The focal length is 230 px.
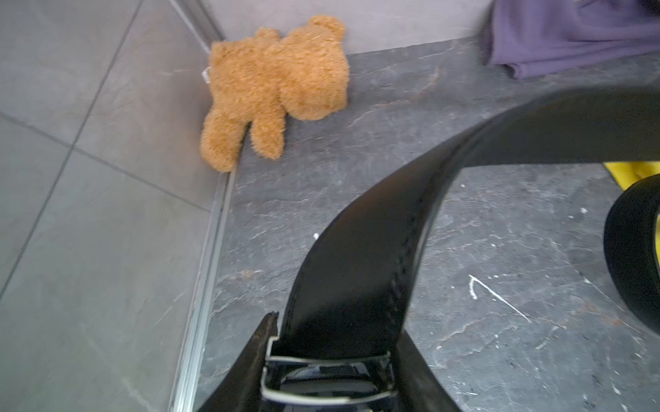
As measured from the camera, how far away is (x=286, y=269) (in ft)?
1.078

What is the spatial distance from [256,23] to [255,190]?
287 mm

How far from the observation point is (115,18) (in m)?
0.286

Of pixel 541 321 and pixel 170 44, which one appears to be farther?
pixel 170 44

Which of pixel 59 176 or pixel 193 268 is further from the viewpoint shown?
pixel 193 268

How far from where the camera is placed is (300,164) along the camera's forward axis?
1.251ft

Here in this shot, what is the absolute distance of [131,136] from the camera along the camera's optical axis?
30.3cm

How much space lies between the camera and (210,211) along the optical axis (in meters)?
0.436

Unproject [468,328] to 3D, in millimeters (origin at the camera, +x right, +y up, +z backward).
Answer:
(158, -141, -263)

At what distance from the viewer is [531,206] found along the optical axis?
290 millimetres

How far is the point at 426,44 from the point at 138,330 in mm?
605

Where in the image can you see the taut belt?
[375, 232]

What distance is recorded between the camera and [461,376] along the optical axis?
25.0 cm

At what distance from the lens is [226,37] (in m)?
0.448

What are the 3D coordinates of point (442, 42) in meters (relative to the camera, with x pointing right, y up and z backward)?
(0.198, 0.253, -0.404)

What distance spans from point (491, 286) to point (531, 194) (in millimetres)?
124

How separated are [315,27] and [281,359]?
37.3 centimetres

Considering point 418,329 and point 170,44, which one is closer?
point 418,329
